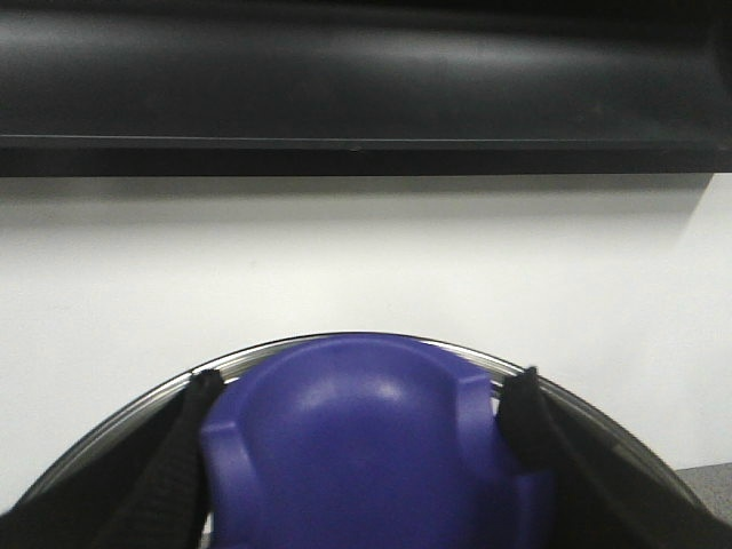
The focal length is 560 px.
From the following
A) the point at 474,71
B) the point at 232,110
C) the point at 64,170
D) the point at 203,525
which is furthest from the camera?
the point at 474,71

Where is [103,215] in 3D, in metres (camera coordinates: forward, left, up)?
(0.375, 0.174, 0.024)

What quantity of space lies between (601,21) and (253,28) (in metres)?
0.238

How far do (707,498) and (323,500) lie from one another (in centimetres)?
55.1

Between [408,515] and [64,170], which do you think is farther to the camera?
[64,170]

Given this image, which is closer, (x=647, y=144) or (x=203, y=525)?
(x=203, y=525)

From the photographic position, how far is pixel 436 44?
0.364 metres

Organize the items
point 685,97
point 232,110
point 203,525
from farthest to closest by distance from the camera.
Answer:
point 685,97, point 232,110, point 203,525

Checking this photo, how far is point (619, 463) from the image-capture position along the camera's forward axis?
77 mm

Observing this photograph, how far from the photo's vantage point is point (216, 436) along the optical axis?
0.288 ft

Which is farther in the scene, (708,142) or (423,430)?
(708,142)

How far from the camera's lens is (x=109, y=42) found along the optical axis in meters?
0.318

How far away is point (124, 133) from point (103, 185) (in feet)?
0.241

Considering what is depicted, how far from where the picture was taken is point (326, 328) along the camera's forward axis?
0.431m

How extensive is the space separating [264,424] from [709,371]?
54.1 centimetres

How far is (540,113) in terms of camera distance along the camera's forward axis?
14.78 inches

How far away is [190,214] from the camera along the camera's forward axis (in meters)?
0.387

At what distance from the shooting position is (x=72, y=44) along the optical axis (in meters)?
0.313

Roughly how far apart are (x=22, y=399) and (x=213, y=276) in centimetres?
15.7

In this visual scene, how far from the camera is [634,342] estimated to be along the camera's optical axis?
0.493 m

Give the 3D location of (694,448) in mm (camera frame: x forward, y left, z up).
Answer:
(539, -311, -187)

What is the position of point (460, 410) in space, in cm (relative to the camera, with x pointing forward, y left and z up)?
(9.9, -1.6, -2.8)

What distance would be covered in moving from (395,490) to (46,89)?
11.97 inches
